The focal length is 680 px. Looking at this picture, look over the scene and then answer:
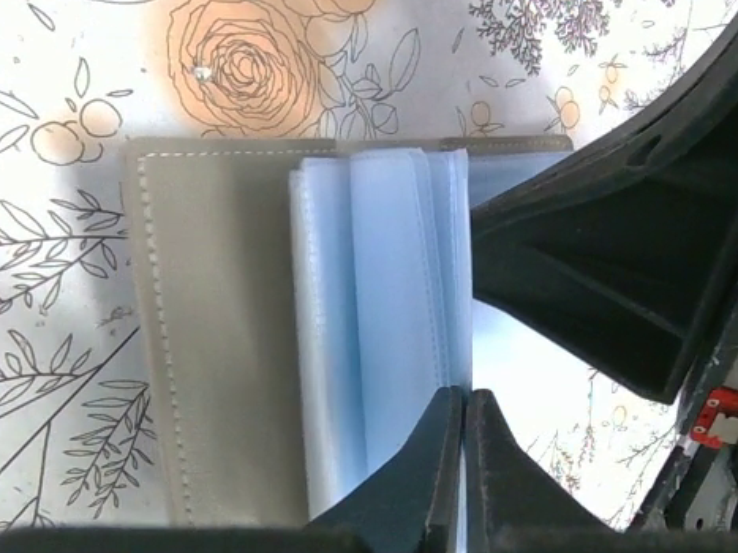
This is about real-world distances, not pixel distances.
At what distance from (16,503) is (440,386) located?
0.09 meters

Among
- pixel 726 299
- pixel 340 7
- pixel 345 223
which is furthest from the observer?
pixel 340 7

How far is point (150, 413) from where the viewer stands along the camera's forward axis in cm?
16.8

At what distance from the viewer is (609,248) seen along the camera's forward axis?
6.26 inches

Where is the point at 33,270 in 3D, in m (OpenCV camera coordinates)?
(-0.069, -0.001, 0.155)

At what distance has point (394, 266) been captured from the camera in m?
0.15

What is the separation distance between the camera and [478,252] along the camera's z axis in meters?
0.18

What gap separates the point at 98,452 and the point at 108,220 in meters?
0.05

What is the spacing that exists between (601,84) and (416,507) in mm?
216

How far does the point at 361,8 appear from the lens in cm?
19.5

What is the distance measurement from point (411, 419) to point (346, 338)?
0.076ft

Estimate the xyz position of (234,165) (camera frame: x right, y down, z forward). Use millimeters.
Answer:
(-31, -26, 168)

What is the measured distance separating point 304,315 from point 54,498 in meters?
0.07

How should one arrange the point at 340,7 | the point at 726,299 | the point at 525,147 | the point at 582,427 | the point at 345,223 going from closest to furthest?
1. the point at 726,299
2. the point at 345,223
3. the point at 340,7
4. the point at 525,147
5. the point at 582,427

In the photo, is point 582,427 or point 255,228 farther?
point 582,427

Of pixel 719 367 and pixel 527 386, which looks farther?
pixel 527 386

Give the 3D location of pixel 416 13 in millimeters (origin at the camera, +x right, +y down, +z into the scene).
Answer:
(15, -78, 205)

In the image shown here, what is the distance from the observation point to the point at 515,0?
226mm

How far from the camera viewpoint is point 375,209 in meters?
0.15

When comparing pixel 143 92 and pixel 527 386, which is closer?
pixel 143 92

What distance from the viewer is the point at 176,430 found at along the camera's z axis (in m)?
0.16

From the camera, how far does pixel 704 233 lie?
141 millimetres

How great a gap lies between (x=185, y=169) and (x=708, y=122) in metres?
0.11
